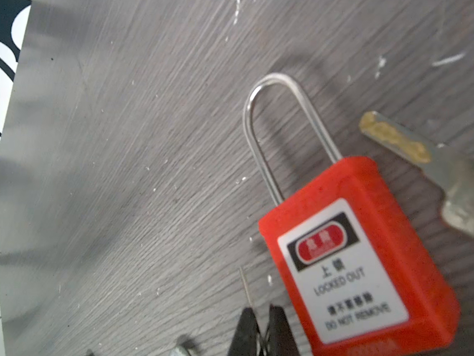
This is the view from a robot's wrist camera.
To get to the thin key in this view, which way must the red padlock slide, left or right?
left
depth check: moving the red padlock to the thin key, does it go closer to the camera or farther from it?
farther
